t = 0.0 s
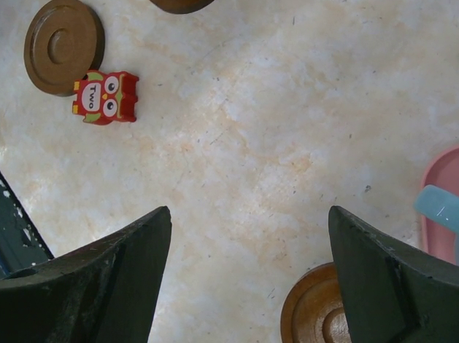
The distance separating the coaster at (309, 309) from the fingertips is 148 millimeters.
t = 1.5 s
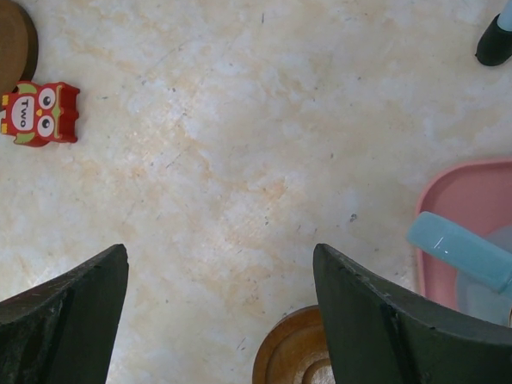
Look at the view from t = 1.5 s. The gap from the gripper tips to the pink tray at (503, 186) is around 185 millimeters.
